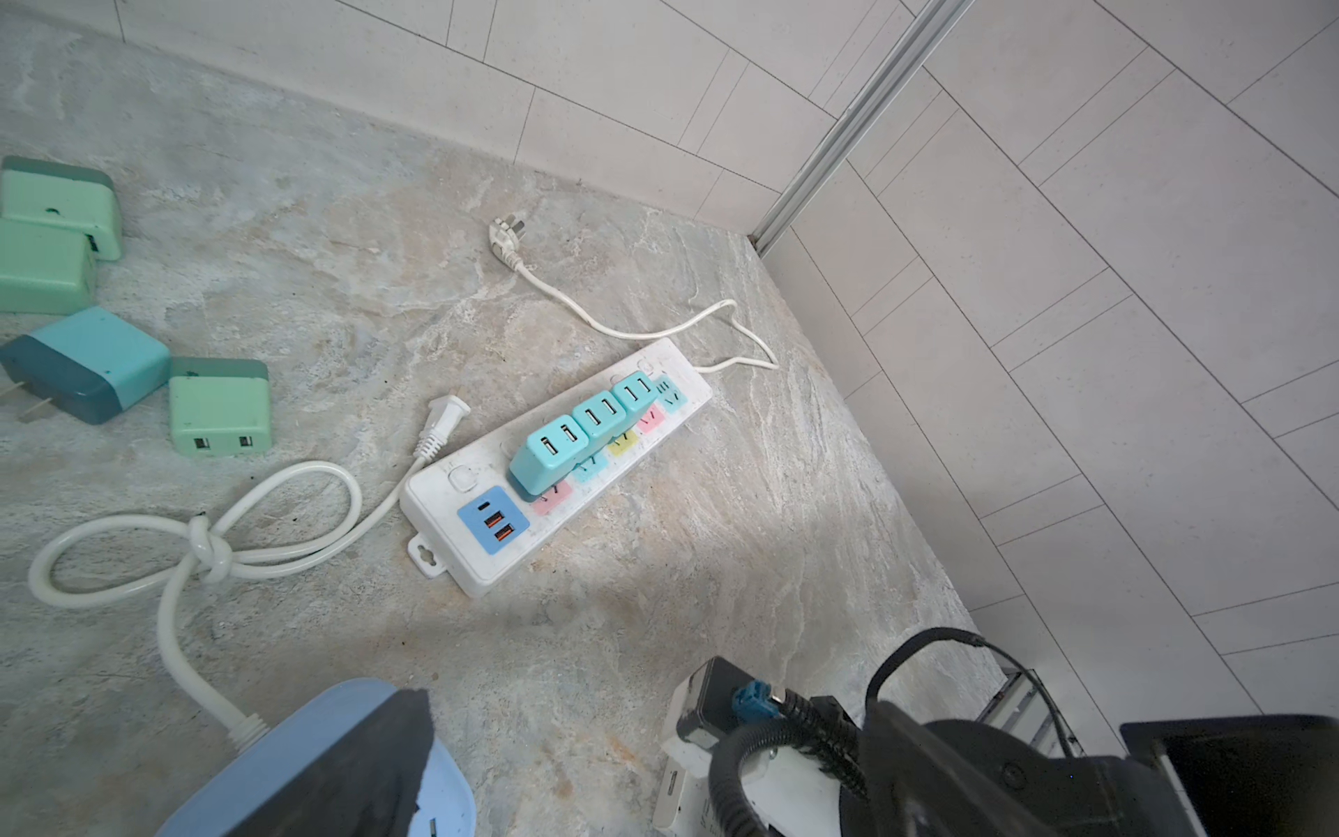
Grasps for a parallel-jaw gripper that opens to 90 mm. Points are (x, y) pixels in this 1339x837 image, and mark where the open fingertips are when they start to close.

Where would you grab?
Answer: [[462, 230], [539, 269]]

